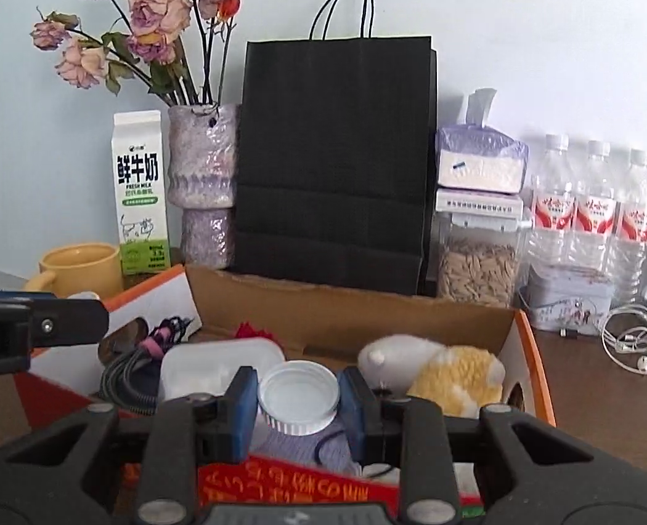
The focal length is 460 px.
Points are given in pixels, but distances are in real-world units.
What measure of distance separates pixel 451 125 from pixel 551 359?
0.272 meters

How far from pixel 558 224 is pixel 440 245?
0.539ft

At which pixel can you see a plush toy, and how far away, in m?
(439, 371), 0.300 m

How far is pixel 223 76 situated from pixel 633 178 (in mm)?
627

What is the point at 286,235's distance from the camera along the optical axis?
60.1cm

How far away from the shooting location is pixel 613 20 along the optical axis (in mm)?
475

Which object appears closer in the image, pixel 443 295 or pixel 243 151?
pixel 443 295

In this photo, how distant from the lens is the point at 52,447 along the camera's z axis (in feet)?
0.227

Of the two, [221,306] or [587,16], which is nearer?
[221,306]

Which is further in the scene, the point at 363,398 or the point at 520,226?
the point at 520,226

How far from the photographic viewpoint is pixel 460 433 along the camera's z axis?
0.088 meters

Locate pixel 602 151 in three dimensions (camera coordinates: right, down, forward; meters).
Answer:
(0.369, -0.146, 0.509)

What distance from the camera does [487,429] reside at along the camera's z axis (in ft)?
0.270

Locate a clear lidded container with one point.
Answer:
[217, 365]

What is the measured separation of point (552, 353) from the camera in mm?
438

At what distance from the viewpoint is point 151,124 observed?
590mm

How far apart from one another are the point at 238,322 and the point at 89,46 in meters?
0.428

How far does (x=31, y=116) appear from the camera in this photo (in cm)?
84.9

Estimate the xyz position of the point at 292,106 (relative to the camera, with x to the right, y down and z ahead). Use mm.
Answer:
(-37, -198, 558)
